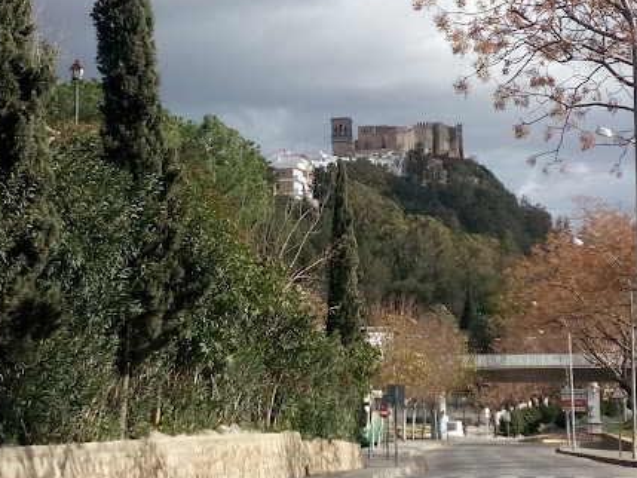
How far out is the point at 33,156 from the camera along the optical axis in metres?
17.3

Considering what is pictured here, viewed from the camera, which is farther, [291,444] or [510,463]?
[510,463]

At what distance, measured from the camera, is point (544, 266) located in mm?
57363

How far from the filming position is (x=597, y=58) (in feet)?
59.6

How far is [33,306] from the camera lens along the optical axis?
16.8 meters

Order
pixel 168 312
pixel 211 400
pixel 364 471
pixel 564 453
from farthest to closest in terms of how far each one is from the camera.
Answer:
pixel 564 453
pixel 364 471
pixel 211 400
pixel 168 312

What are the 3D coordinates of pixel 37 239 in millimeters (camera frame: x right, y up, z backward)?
(-3952, -10, -16713)

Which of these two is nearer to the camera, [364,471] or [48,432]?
[48,432]

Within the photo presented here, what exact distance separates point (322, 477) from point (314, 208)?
83.2ft

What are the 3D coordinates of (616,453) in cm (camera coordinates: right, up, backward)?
(1485, -1068, -5977)

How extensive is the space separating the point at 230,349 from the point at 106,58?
7.09m

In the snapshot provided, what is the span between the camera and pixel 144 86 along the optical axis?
75.1ft

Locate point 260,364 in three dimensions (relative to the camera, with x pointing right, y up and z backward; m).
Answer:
(-1.50, -3.26, -30.94)

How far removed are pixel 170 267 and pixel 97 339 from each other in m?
3.09

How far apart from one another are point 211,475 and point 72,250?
813 centimetres

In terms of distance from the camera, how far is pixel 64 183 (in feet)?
63.2

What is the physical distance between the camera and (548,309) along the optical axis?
5685 centimetres

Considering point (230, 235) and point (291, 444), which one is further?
point (291, 444)

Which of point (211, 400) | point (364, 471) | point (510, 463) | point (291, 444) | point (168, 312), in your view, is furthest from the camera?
point (510, 463)

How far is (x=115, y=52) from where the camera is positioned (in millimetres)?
22842

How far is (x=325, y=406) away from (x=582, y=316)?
21776 millimetres

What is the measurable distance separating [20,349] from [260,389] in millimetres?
15410

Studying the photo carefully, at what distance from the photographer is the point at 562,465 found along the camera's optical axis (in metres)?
47.5
